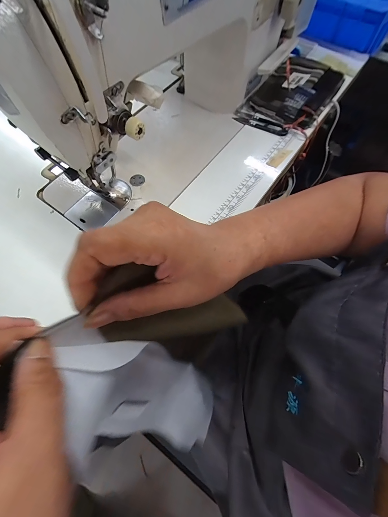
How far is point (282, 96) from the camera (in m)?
0.42
